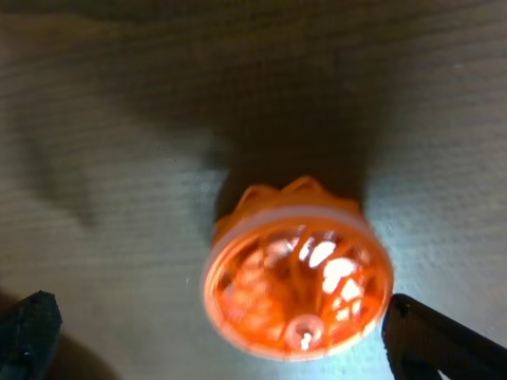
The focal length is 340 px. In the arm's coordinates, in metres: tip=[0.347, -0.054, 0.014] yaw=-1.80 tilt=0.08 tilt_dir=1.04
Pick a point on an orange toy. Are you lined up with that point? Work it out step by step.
Orange toy: at (299, 280)
Spot straight below the gripper: (212, 312)
Error right in the image ≈ 0.022 m
Error up in the image ≈ 0.013 m
Image right, in the arm's axes = (cos(yaw), sin(yaw)) = (cos(-1.80), sin(-1.80)) = (-0.227, -0.974)
Image up, in the arm's axes = (-sin(yaw), cos(yaw)) = (0.974, -0.227)
Move = error right × image right + error up × image up = 0.022 × (-0.227, -0.974) + 0.013 × (0.974, -0.227) = (0.008, -0.024) m
Goal = tip + move = (0.347, -0.054) + (0.008, -0.024) = (0.355, -0.078) m
Distance to move = √(0.008² + (-0.024)²) = 0.025 m
Lined up (within 0.02 m)? 0.025 ≥ 0.02, so no
